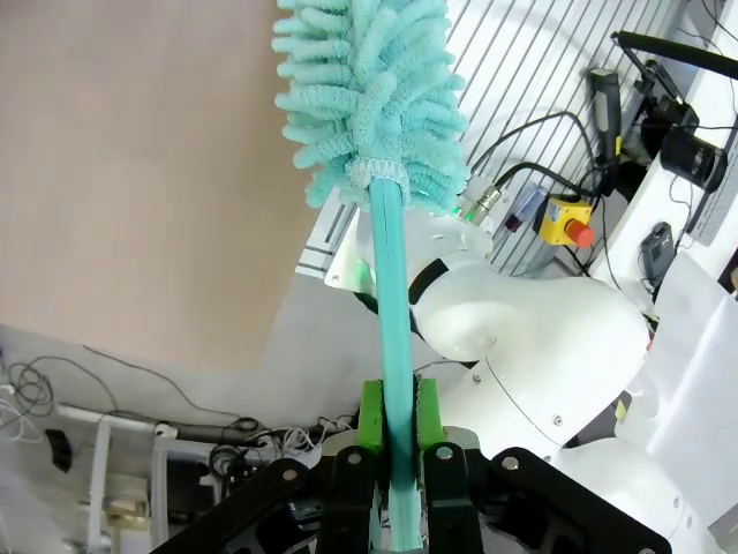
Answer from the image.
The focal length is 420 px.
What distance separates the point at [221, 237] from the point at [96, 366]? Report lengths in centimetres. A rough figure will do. 148 cm.
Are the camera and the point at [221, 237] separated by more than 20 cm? Yes.
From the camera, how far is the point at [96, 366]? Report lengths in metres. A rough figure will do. 1.44 m.
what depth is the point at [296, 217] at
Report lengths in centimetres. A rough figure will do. 42 cm.
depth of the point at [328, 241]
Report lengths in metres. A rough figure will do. 0.60 m.
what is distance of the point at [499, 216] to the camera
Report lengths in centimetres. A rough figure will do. 65 cm.
